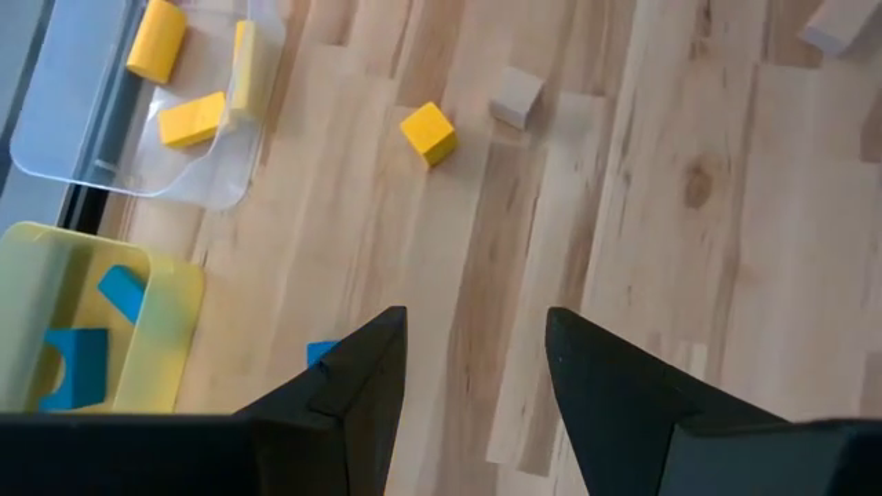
Prompt: Turning the image 90 degrees counterclockwise, in which half would the yellow block located at (152, 55) land, bottom or top?
Response: Bottom

Prompt: If I draw an arrow from the blue block located at (120, 287) to the gripper, does it point left or right?
Response: Right

Prompt: A stop to keep the yellow block located at (152, 55) from being shoved away by the gripper should go on which side of the yellow block located at (152, 55), right or left, in the camera's view?
Response: Left

